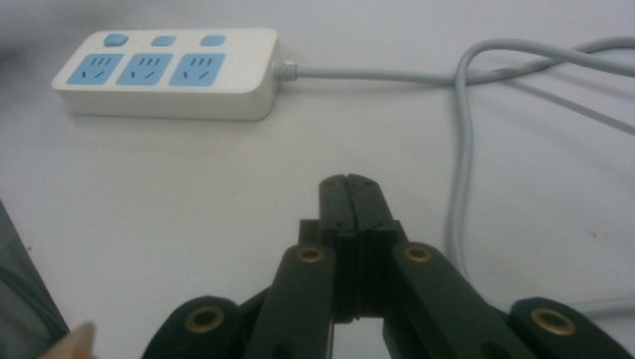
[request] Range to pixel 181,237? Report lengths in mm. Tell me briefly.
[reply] Looking through the camera, pixel 181,237 is about 196 millimetres away.
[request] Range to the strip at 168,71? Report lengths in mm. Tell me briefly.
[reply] Looking through the camera, the strip at 168,71 is about 233 millimetres away.
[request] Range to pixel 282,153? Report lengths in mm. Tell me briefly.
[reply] Looking through the camera, pixel 282,153 is about 221 millimetres away.
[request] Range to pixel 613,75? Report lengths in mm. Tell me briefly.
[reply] Looking through the camera, pixel 613,75 is about 226 millimetres away.
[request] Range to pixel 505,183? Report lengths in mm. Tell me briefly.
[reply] Looking through the camera, pixel 505,183 is about 193 millimetres away.
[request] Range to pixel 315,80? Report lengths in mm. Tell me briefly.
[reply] Looking through the camera, pixel 315,80 is about 254 millimetres away.
